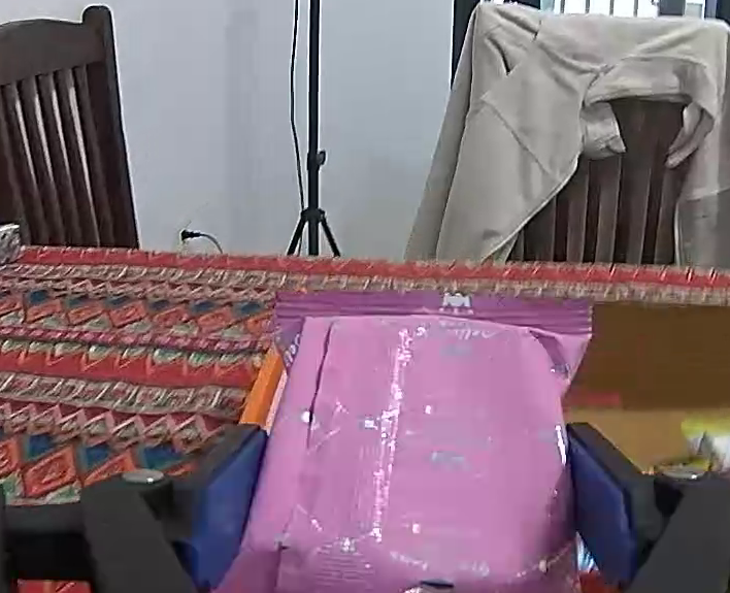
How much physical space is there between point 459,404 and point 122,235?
1106mm

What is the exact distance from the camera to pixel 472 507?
125 mm

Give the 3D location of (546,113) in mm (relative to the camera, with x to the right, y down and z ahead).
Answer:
(280, -282, 1149)

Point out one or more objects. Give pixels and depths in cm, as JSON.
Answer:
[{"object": "beige jacket", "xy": [589, 121], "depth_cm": 114.7}, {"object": "pink snack packet", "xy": [413, 451], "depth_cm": 13.6}, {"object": "red patterned tablecloth", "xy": [32, 348], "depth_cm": 51.2}]

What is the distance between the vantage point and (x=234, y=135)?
6.274ft

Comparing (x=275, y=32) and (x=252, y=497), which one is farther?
(x=275, y=32)

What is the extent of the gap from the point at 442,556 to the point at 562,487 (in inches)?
1.03

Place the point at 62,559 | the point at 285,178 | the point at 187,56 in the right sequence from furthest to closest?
the point at 285,178 > the point at 187,56 > the point at 62,559

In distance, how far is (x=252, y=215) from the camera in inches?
77.86

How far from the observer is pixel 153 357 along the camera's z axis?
502 millimetres

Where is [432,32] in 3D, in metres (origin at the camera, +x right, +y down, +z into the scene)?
(0.164, -0.657, 1.844)

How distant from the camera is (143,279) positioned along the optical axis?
2.089 ft

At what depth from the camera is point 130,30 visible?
127.3cm

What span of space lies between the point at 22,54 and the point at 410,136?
117.2 cm

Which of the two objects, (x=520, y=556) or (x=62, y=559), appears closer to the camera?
(x=62, y=559)

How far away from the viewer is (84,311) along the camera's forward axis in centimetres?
56.9

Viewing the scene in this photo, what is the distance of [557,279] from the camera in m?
0.646

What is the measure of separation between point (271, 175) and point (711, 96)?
1146 mm
